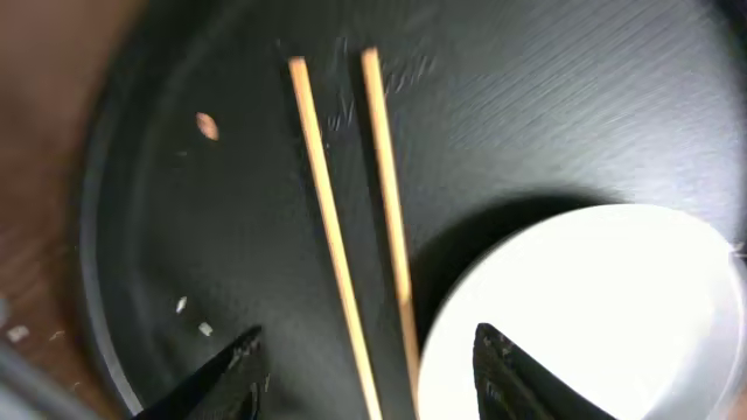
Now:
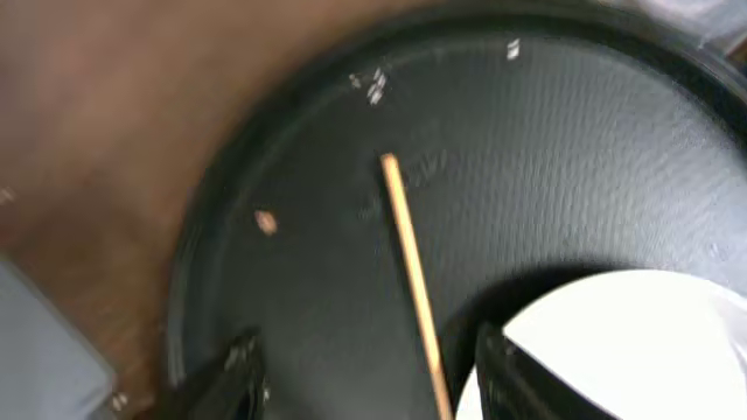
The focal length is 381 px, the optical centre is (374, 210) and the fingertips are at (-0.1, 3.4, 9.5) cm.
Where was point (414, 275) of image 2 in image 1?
[389, 199]
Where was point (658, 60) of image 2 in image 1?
out of view
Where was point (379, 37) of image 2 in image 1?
out of view
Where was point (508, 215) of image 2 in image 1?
[499, 135]
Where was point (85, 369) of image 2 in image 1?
out of view
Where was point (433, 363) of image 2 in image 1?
[402, 296]
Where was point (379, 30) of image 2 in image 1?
out of view
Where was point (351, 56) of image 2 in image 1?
out of view
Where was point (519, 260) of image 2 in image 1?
[505, 187]
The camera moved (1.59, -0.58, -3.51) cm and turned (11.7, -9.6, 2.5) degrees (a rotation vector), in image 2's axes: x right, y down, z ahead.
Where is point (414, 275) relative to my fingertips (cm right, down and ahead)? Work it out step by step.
Same point in image 1: (389, 199)
Lens distortion: small
With the camera's turn undone = (389, 199) rotated by (-11.7, 9.6, -2.5) degrees = (456, 276)
Parallax in x = 456 − 414 = 42 px
Pixels from centre = 456 − 374 = 82 px
Depth = (focal length × move right − pixels from centre × move ahead) / parallax = (381 × 1.59 − 82 × (-3.51)) / 42 = (605.79 − (-287.82)) / 42 = 893.61 / 42 = 21.3 cm
Right of the camera = (x − centre x) × depth / focal length = (414 − 374) × 21.3 / 381 = 2.2 cm
Down from the camera = (y − centre y) × depth / focal length = (275 − 210) × 21.3 / 381 = 3.6 cm
From the fingertips = (right, down, depth) − fingertips = (2.2, 3.6, 21.3) − (-0.1, 3.4, 9.5) = (2.3, 0.2, 11.8) cm
Would the fingertips close on that exact spot? no
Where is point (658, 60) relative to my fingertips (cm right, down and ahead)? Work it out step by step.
Same point in image 1: out of view, so can't triangulate
Depth by eye ≈ 19.9 cm
Right of the camera ≈ 15.1 cm
Down from the camera ≈ -8.0 cm
From the fingertips = (right, down, depth) − fingertips = (15.1, -8.0, 19.9) − (-0.1, 3.4, 9.5) = (15.2, -11.4, 10.4) cm
Would the fingertips close on that exact spot? no
